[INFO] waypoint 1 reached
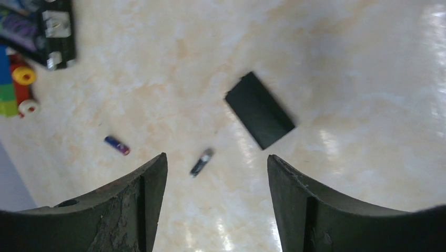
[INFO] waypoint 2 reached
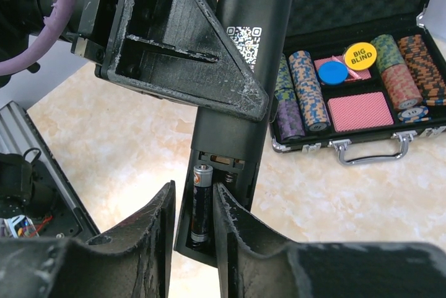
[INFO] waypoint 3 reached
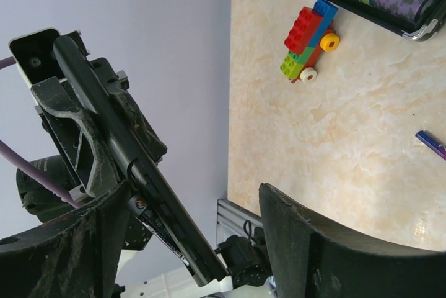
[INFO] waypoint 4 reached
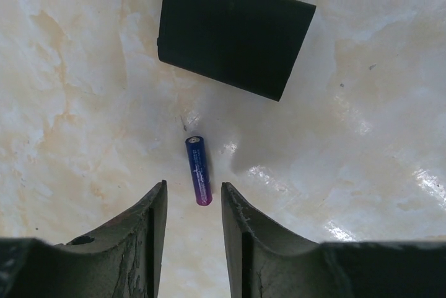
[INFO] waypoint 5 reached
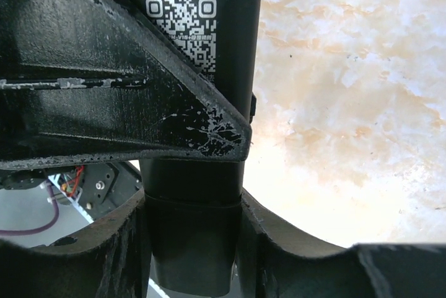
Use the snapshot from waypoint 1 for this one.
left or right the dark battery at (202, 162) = left
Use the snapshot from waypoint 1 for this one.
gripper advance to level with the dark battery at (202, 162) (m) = 0.05
